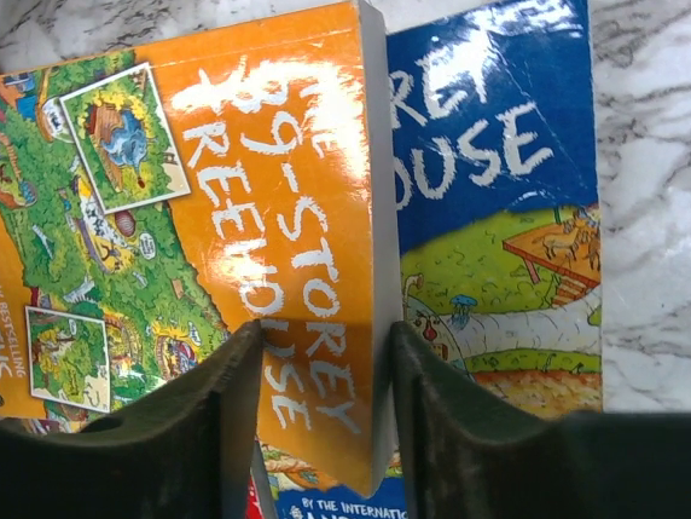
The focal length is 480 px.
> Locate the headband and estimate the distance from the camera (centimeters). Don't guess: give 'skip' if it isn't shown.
skip
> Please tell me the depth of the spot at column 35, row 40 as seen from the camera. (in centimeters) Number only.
22
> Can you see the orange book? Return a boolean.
true
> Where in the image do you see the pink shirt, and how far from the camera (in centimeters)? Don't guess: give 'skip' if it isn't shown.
skip
